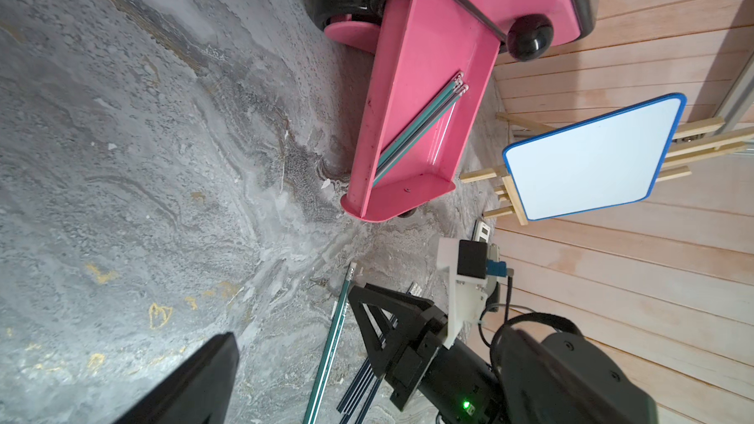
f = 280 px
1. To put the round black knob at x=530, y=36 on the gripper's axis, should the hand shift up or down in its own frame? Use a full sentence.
In the gripper's frame, pointing straight at the round black knob at x=530, y=36 requires the gripper to move up.
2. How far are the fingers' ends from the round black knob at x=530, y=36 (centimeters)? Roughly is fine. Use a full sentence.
The round black knob at x=530, y=36 sits 21 centimeters from the gripper's fingertips.
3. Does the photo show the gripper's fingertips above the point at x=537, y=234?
No.
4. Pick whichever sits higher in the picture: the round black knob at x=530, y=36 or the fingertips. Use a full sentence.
In the picture, the round black knob at x=530, y=36 appears higher than the fingertips.
